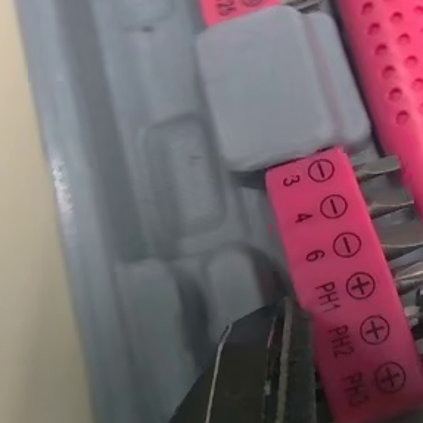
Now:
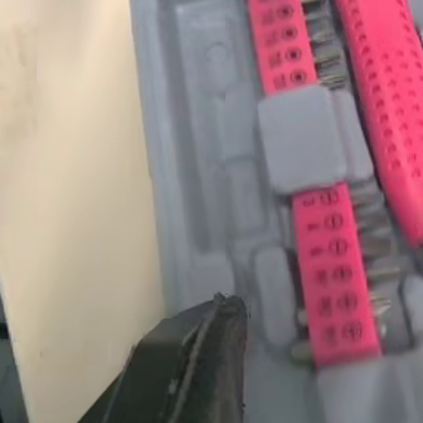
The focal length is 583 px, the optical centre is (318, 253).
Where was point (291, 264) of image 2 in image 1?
[261, 274]
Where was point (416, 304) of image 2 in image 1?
out of view
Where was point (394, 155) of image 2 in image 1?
[399, 104]
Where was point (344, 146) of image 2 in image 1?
[325, 94]
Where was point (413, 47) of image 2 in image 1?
out of view
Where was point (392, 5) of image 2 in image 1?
out of view
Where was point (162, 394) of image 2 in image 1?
on the gripper
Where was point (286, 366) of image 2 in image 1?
hidden
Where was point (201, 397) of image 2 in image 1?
on the gripper
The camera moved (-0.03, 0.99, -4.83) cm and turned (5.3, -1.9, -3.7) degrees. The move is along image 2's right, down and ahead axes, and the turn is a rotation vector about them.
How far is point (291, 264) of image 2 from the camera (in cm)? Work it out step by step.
Same point in image 1: (261, 274)
Lens distortion: small
With the camera's turn undone = (261, 274) rotated by (-5.3, 1.9, 3.7) degrees = (277, 325)
Parallax in y = 325 - 264 = 61 px
Pixels from centre = 325 - 253 = 72 px
Depth = (focal length * move down - pixels from centre * move ahead) / parallax = (583 * 0.99 - 72 * (-4.83)) / 61 = (577.17 - (-347.76)) / 61 = 924.93 / 61 = 15.2 cm
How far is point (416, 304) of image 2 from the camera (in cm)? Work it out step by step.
Same point in image 1: out of view, so can't triangulate
Depth by eye: about 15.1 cm
